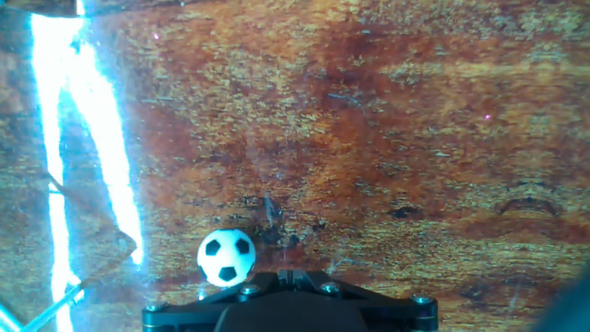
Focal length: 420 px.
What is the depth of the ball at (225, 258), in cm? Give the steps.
Actual span ≈ 3.5 cm
Edge pixels: (196, 258), (255, 258)
Span in pixels = 255 - 196 = 59 px
Depth = focal length × actual span / span in pixels = 420 × 3.5 / 59 = 24.9 cm
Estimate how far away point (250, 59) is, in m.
0.252
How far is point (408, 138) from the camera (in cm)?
25.5
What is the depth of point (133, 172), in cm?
27.1
